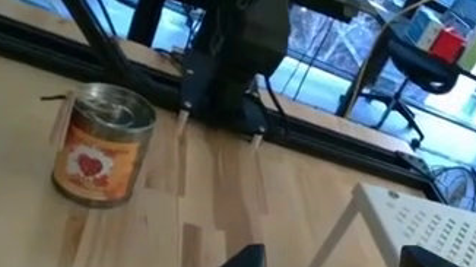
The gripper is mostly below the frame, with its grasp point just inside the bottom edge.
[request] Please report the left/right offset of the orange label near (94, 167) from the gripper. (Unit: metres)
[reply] Around 0.189m left.
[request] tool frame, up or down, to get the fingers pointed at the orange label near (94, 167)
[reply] It's down.
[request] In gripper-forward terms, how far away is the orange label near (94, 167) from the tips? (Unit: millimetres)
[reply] Roughly 295mm ahead of the tips.
